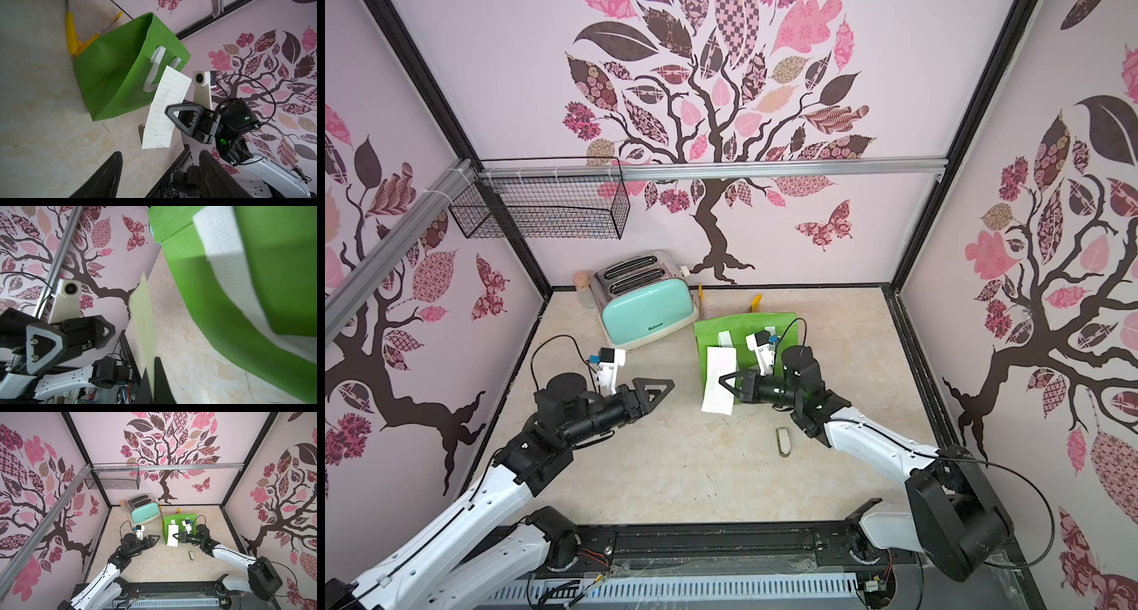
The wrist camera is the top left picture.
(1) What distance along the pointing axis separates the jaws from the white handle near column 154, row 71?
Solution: 0.191m in the pointing direction.
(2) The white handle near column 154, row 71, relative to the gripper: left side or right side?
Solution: I'm going with left.
